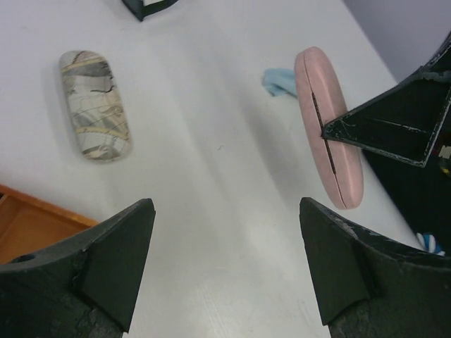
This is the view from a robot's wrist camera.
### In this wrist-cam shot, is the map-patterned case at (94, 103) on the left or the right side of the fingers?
left

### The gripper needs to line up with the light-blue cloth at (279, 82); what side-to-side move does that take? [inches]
3.7 inches right

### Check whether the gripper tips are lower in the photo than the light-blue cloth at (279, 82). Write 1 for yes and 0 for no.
1

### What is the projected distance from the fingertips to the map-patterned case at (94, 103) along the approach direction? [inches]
7.5 inches

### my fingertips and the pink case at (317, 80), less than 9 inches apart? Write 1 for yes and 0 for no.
1

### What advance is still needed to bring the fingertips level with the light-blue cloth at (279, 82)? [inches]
13.8 inches

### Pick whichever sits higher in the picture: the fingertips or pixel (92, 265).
the fingertips

